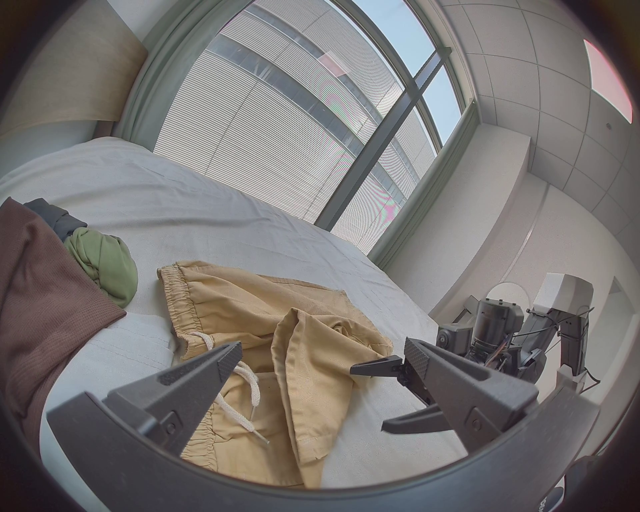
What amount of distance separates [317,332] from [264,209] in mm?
800

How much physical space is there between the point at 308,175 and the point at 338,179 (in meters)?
0.280

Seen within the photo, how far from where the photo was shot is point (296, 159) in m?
1.098

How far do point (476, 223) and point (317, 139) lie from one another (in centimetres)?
184.8

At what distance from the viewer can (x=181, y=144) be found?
0.686m

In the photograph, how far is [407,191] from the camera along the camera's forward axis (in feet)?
5.719

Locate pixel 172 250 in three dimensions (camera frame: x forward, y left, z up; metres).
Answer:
(0.251, 0.265, 0.011)

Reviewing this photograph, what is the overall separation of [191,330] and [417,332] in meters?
0.721

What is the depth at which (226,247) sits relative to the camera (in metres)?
0.369

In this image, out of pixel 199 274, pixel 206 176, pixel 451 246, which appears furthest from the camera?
pixel 451 246

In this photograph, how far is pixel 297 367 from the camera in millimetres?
157

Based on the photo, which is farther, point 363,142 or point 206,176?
point 363,142

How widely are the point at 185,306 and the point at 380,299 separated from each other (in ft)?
2.281

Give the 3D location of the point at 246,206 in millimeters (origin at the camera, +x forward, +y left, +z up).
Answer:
(732, 332, 229)

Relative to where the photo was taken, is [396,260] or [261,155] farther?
[396,260]

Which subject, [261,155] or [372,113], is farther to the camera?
[372,113]

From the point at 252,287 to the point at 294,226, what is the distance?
68.7 centimetres

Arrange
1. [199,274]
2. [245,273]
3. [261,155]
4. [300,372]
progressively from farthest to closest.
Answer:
1. [261,155]
2. [245,273]
3. [199,274]
4. [300,372]

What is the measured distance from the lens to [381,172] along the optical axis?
1436mm

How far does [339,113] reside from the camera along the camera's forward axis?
1.030m

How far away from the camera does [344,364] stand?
20.8 centimetres

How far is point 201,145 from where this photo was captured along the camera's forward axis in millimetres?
751

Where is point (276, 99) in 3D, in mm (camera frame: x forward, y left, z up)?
(805, 261, 952)
